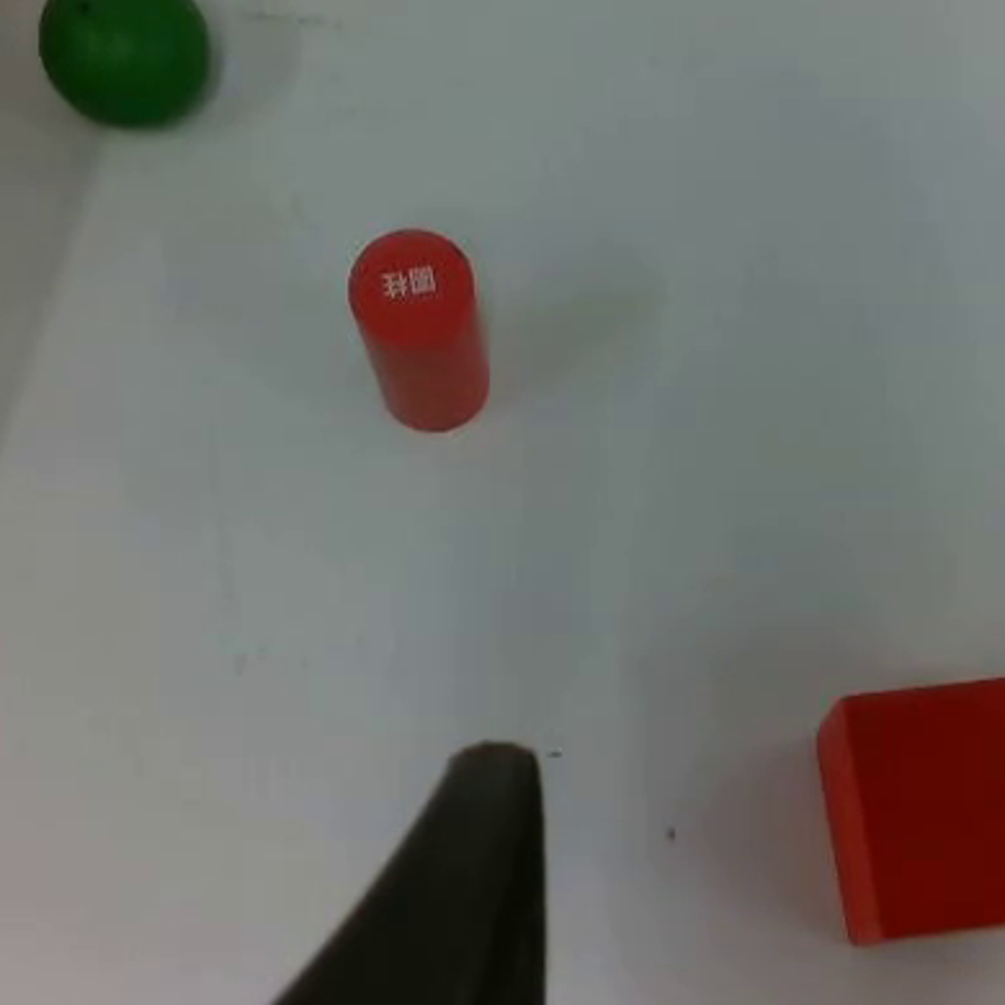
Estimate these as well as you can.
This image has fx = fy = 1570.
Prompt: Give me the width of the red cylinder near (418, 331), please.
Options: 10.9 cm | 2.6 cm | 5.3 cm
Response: 2.6 cm

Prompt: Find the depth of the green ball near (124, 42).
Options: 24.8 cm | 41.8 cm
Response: 41.8 cm

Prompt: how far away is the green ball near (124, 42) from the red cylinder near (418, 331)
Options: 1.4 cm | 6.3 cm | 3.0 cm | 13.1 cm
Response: 13.1 cm

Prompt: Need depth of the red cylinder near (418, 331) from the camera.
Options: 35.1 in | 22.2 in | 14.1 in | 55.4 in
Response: 14.1 in

